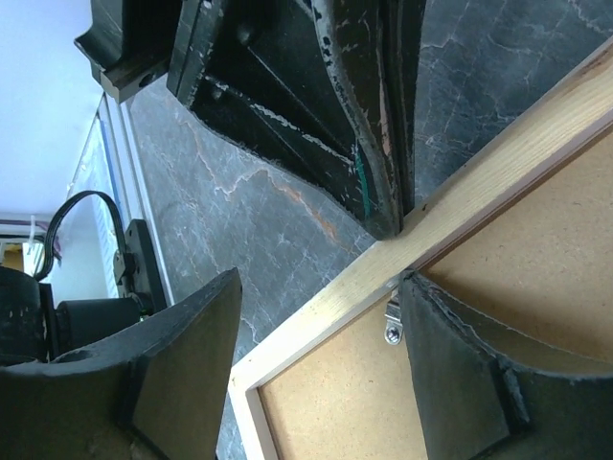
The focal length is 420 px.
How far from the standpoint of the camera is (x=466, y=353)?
0.079m

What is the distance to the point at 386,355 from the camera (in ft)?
0.518

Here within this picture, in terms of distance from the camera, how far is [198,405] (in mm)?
100

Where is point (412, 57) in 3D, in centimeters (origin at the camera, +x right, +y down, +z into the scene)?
(2.8, -4.5, 10.7)

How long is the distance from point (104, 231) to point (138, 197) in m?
0.096

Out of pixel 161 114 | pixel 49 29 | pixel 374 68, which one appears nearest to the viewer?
pixel 374 68

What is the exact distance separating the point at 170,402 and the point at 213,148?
233 millimetres

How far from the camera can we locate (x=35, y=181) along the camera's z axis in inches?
22.63

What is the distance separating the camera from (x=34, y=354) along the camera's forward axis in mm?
256

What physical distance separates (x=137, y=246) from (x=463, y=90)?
30.3cm

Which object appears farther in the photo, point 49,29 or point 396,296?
point 49,29

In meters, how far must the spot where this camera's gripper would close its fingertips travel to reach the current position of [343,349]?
0.044

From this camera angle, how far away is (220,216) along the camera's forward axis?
279mm

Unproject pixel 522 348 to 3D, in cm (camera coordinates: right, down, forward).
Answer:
(4.1, 2.2, 7.6)

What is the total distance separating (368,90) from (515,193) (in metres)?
0.057

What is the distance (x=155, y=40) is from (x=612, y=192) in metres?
0.129

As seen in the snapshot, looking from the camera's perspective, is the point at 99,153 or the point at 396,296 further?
the point at 99,153

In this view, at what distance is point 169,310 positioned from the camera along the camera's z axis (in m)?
0.105

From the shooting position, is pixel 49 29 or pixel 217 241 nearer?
pixel 217 241

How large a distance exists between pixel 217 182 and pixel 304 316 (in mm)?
138

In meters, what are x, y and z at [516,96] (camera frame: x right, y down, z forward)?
(0.071, -0.045, 0.136)

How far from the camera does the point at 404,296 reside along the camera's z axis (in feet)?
0.456

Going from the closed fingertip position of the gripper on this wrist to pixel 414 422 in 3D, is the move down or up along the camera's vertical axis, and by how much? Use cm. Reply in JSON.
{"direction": "down", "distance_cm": 5.2}

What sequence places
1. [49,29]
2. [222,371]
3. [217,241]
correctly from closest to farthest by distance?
[222,371]
[217,241]
[49,29]

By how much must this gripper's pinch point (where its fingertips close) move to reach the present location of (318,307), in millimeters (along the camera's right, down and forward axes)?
(1, 15, 25)

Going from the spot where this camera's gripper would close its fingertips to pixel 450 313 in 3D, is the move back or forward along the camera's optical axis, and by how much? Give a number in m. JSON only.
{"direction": "back", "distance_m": 0.052}

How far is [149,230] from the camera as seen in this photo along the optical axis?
0.371 metres
